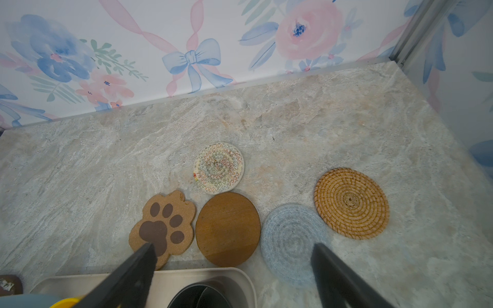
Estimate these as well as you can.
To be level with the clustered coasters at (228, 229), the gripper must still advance 6 inches.
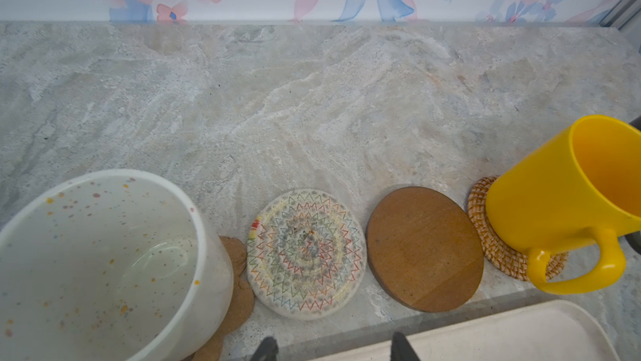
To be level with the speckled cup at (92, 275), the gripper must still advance 3 inches.
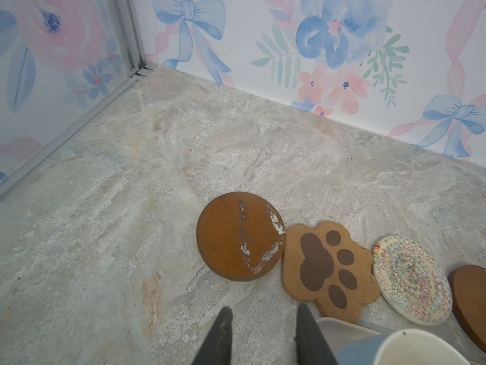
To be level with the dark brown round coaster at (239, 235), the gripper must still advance 6 inches.
